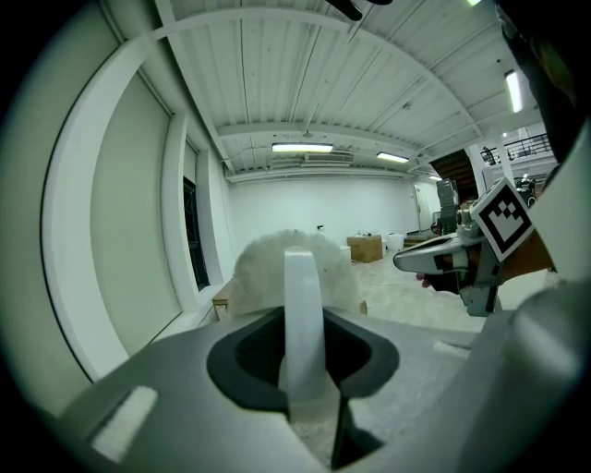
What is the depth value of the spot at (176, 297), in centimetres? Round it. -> 97 cm.
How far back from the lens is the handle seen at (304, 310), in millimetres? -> 76 mm.
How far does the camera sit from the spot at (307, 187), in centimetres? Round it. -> 341 cm.
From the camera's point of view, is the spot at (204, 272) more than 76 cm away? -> Yes.
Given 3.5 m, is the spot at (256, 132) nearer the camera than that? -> Yes.
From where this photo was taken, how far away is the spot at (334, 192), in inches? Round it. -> 140 in.
